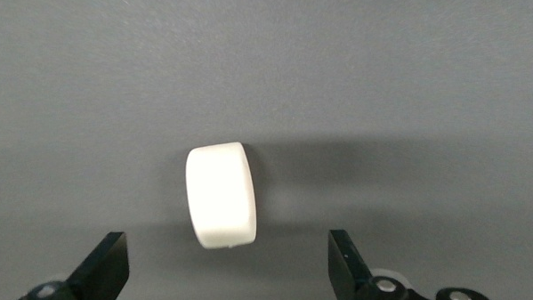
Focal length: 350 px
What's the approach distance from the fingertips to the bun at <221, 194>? 1.2 inches
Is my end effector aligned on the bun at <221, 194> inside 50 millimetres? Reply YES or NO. YES
